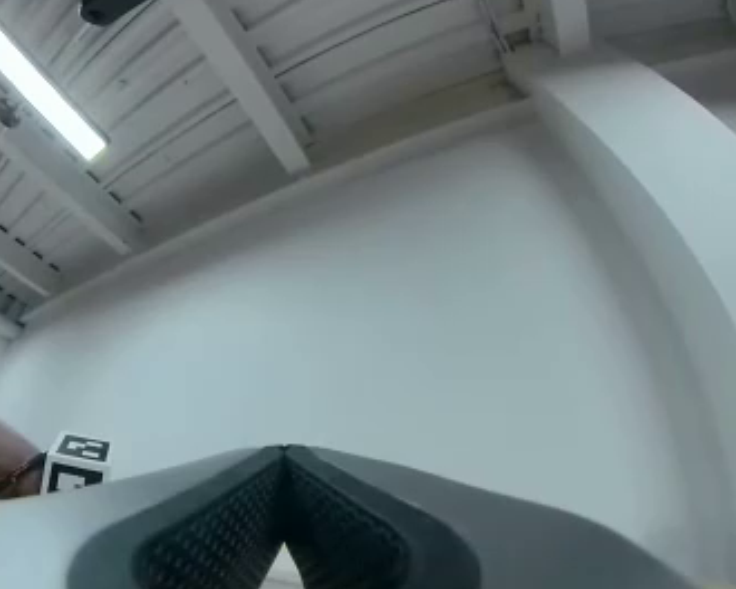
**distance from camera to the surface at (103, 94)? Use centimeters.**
153.2 cm

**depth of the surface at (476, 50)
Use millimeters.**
1668 mm

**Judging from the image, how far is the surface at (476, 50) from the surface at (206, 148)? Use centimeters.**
178.5 cm

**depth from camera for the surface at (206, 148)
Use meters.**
1.973 m

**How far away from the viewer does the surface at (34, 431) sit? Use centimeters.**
168.5 cm

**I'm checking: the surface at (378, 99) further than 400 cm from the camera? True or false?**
false

